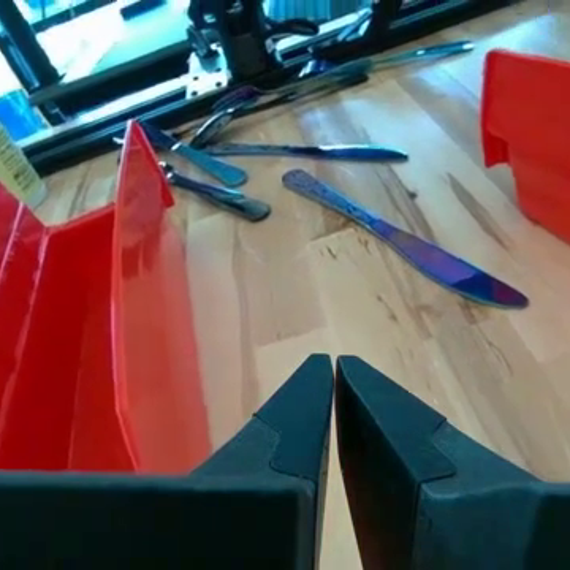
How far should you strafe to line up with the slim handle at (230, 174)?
left by 2.4 inches
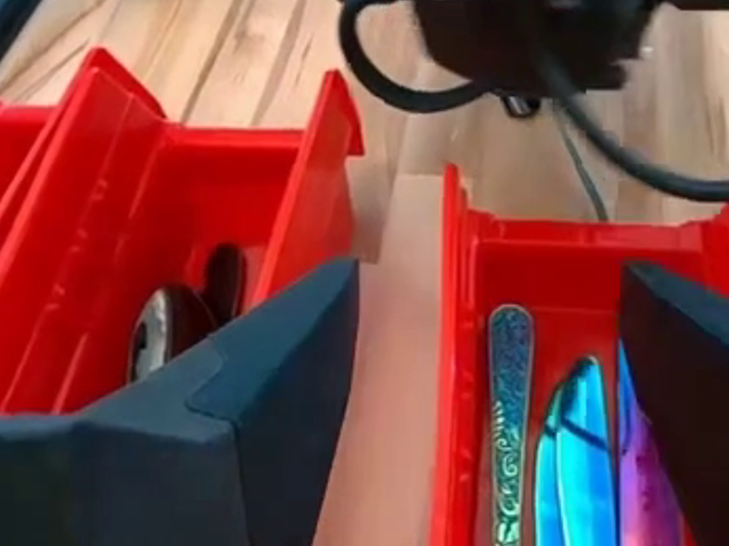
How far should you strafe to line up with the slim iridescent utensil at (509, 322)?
right by 1.0 inches
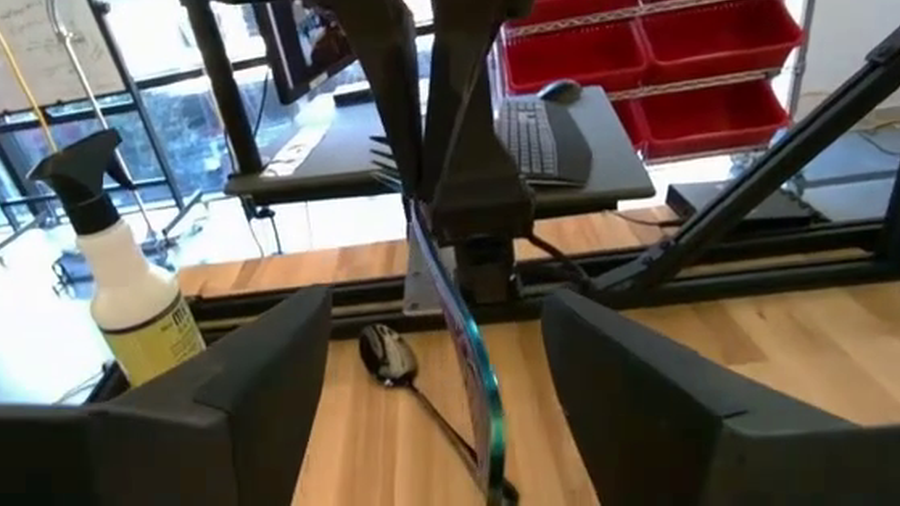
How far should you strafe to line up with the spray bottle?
left by 8.4 inches
